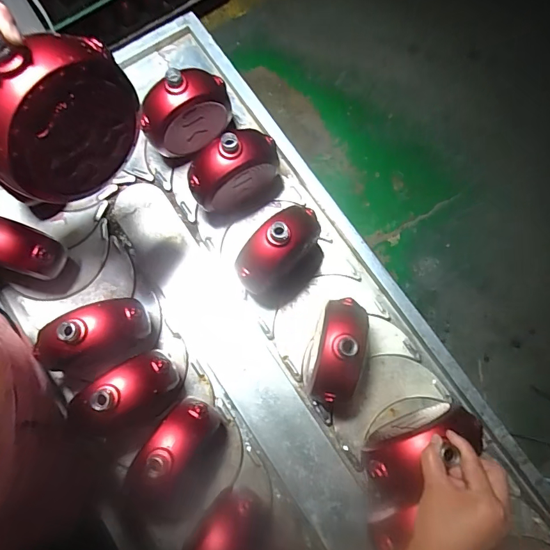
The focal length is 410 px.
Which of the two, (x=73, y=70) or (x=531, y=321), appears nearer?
(x=73, y=70)

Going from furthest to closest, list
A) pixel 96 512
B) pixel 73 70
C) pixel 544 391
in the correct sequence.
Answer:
pixel 544 391 > pixel 96 512 > pixel 73 70

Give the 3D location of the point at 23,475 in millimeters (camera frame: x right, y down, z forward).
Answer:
(-345, 275, 566)

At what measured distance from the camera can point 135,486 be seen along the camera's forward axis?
58.8cm

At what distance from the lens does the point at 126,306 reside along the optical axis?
0.537 m

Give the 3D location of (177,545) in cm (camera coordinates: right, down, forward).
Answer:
(-13.3, 36.9, 56.4)

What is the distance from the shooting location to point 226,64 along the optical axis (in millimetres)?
699

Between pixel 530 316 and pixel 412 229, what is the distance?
0.451 meters

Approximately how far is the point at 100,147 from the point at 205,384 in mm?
375

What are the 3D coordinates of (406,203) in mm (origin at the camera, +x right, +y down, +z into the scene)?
(438, -238, 1374)

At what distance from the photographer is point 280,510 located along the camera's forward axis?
58.2cm

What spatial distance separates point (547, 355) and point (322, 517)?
104.9 centimetres

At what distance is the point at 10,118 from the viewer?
304mm

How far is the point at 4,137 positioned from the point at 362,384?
1.754ft

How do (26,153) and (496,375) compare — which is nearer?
(26,153)

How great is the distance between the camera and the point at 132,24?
1250 mm

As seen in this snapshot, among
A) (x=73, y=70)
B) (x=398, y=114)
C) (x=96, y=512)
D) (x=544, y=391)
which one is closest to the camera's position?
(x=73, y=70)

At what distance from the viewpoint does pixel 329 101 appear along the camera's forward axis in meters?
1.366

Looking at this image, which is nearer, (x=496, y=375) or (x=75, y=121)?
(x=75, y=121)

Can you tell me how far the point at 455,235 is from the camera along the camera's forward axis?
1354 millimetres

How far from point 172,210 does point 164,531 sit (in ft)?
1.541

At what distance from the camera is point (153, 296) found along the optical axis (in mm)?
642

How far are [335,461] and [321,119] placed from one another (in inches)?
44.91
